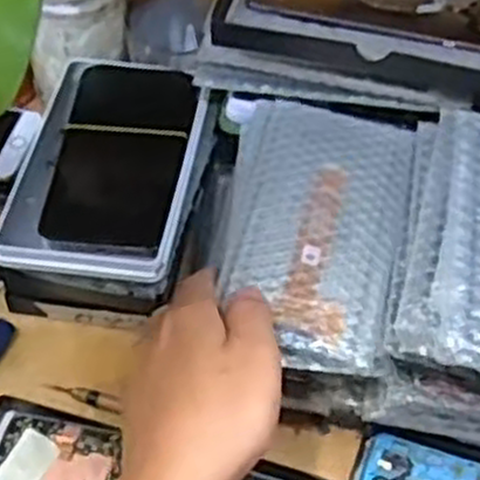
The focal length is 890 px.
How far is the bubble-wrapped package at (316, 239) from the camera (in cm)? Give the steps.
Edge pixels: (331, 111), (291, 371)
Actual size ≈ 14.6 cm
Size in the image = √((331 − 291)² + (371 − 111)²) = 263 px
Distance from the camera = focal length × actual size ÷ size in the image = 890 × 14.6 ÷ 263 = 49.4 cm
